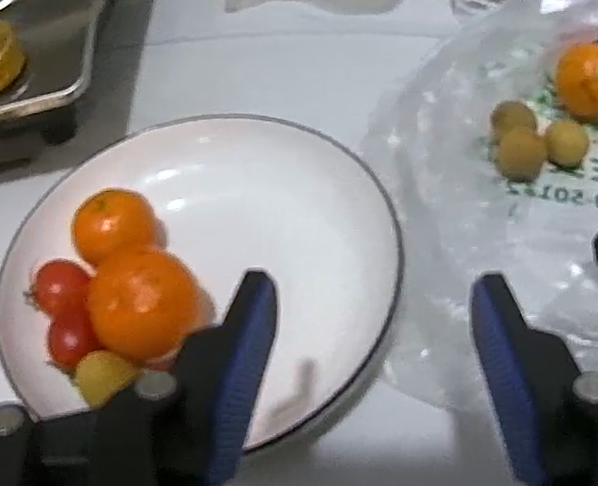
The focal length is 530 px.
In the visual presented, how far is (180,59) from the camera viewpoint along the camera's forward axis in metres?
0.38

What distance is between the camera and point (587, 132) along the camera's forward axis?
0.27 metres

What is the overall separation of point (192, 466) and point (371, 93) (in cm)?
28.3

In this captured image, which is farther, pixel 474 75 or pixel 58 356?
pixel 474 75

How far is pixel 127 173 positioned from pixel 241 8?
0.765ft

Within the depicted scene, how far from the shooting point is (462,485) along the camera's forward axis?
0.544 ft

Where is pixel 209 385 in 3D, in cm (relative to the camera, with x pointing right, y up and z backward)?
(-1.6, -2.5, -8.8)

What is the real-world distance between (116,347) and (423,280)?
0.12 meters

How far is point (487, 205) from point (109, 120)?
24.7 cm

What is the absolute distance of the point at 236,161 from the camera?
0.860 feet

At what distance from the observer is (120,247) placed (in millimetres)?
217

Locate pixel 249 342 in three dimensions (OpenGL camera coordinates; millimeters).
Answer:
(-10, -19, -102)

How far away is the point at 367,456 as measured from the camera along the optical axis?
0.588ft

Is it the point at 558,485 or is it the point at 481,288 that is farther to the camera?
the point at 481,288

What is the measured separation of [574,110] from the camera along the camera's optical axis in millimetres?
270

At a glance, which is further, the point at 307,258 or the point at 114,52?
the point at 114,52

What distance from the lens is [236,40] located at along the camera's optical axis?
1.264 feet
